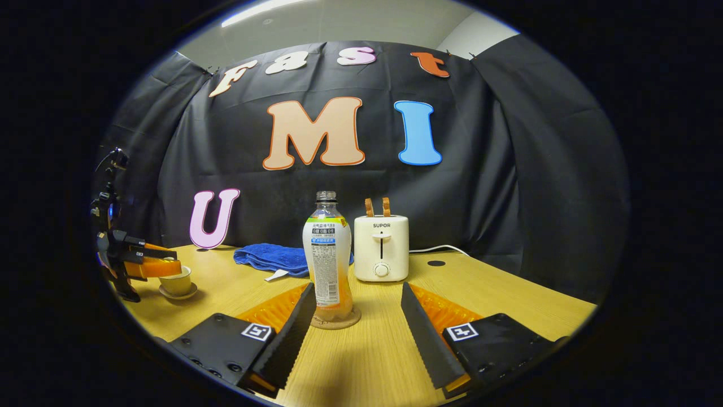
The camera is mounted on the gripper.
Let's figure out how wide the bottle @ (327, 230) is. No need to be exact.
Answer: 6 centimeters
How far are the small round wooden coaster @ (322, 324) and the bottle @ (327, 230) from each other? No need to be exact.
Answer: 16 centimeters
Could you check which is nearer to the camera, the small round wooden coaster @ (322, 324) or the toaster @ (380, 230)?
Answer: The small round wooden coaster
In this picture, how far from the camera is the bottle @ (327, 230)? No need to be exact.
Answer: 21 centimeters
